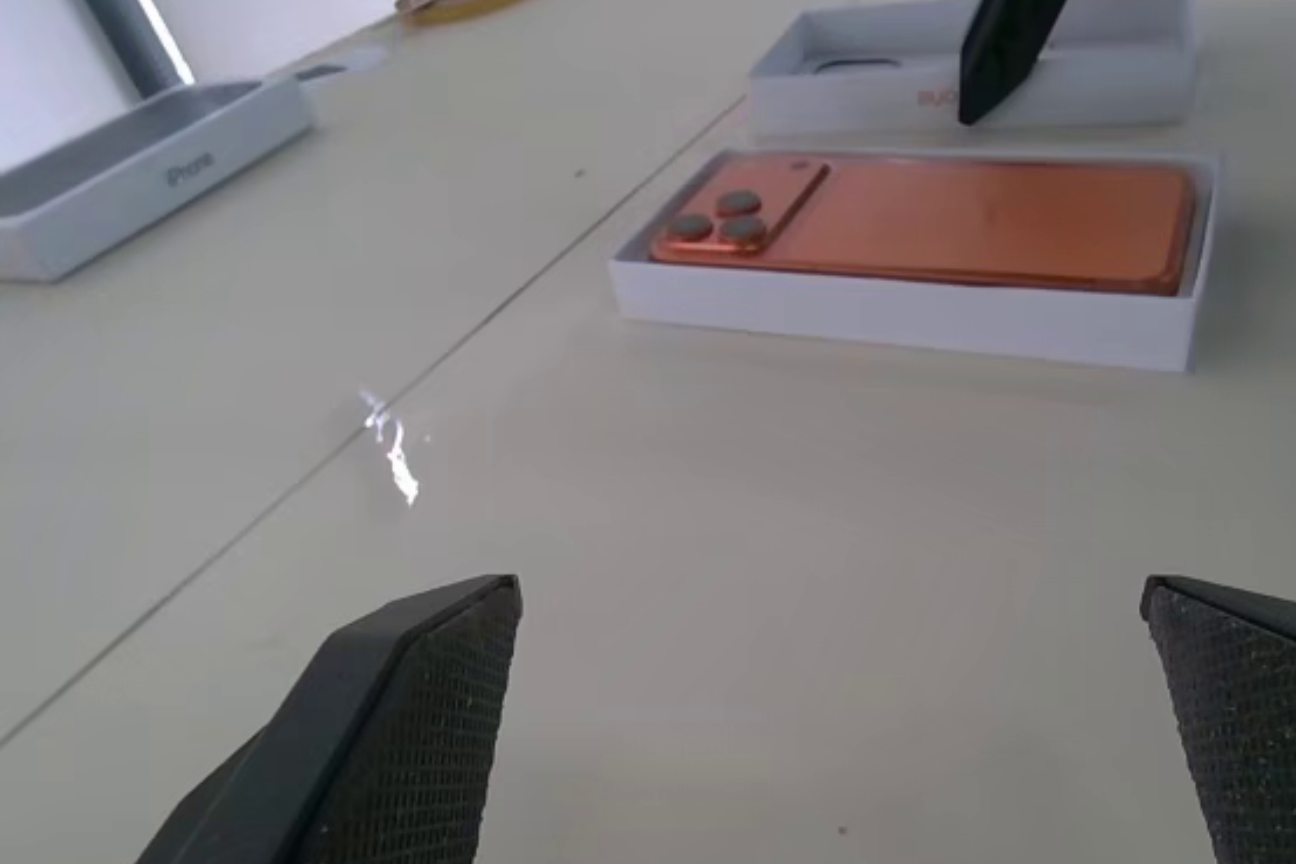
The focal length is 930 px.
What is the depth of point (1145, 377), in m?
0.240
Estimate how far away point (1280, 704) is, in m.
0.077
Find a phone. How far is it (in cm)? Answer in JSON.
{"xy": [1082, 227], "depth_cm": 26.3}
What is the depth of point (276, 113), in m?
0.520
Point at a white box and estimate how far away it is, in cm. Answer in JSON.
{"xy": [1138, 332], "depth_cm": 23.7}
